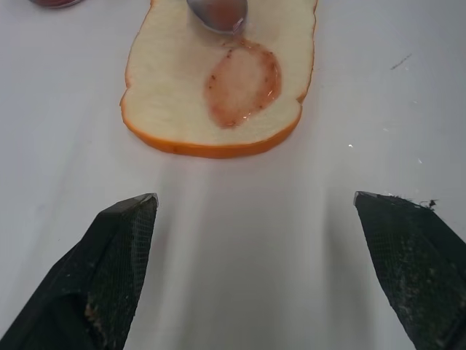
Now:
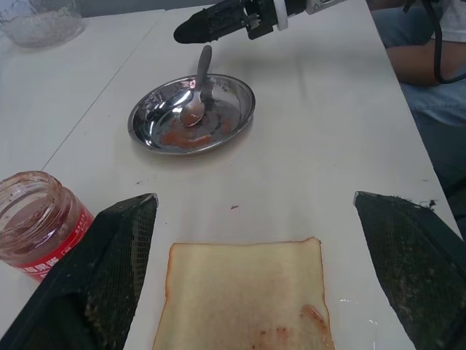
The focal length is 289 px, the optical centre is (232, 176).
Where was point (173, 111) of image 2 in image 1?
out of view
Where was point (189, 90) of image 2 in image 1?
out of view
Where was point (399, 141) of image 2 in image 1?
out of view
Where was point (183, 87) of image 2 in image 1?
out of view
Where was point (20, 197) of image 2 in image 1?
out of view
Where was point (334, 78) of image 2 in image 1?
out of view
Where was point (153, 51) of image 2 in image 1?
out of view
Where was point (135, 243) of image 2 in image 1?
on the gripper
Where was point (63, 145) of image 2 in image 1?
out of view
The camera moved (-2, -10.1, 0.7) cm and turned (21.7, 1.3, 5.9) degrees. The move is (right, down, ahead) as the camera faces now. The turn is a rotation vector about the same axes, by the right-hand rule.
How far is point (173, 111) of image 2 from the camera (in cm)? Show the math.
Same point in image 1: out of view, so can't triangulate
Depth ≈ 33.8 cm
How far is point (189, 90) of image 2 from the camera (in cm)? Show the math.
Same point in image 1: out of view, so can't triangulate
Depth ≈ 34.6 cm
